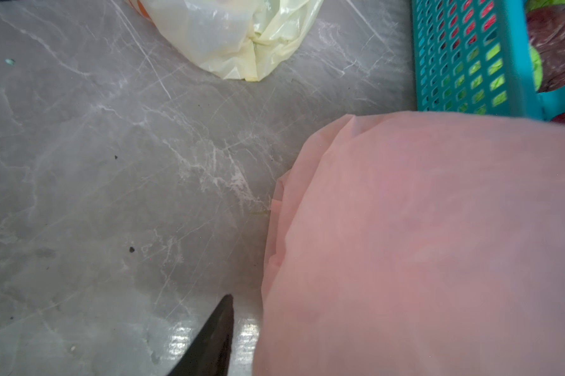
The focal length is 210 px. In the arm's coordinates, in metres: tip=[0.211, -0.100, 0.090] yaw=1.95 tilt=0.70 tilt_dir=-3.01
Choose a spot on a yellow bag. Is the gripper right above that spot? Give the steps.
Yellow bag: at (236, 37)
Spot straight below the gripper: (263, 273)
Offset right in the picture ≈ -0.026 m
Offset up in the picture ≈ 0.157 m
Picture right, in the arm's axes = (cos(yaw), sin(yaw)) = (cos(1.95), sin(1.95)) = (-0.370, 0.929)
Picture up, in the arm's axes = (-sin(yaw), cos(yaw)) = (-0.929, -0.370)
Move = offset right × picture right + offset up × picture up = -0.026 × (-0.370, 0.929) + 0.157 × (-0.929, -0.370) = (-0.136, -0.082) m
Target = tip + move = (0.211, -0.100) + (-0.136, -0.082) = (0.075, -0.182) m
Distance to move = √((-0.136)² + (-0.082)²) = 0.159 m
Lined up (within 0.02 m)? 0.159 ≥ 0.02, so no
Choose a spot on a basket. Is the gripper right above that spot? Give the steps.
Basket: at (472, 54)
Spot straight below the gripper: (263, 273)
Offset right in the picture ≈ 0.157 m
Offset up in the picture ≈ 0.159 m
Picture right, in the arm's axes = (cos(yaw), sin(yaw)) = (cos(1.95), sin(1.95)) = (-0.370, 0.929)
Picture up, in the arm's axes = (-sin(yaw), cos(yaw)) = (-0.929, -0.370)
Move = offset right × picture right + offset up × picture up = 0.157 × (-0.370, 0.929) + 0.159 × (-0.929, -0.370) = (-0.206, 0.087) m
Target = tip + move = (0.211, -0.100) + (-0.206, 0.087) = (0.005, -0.013) m
Distance to move = √((-0.206)² + 0.087²) = 0.224 m
Lined up (within 0.02 m)? 0.224 ≥ 0.02, so no
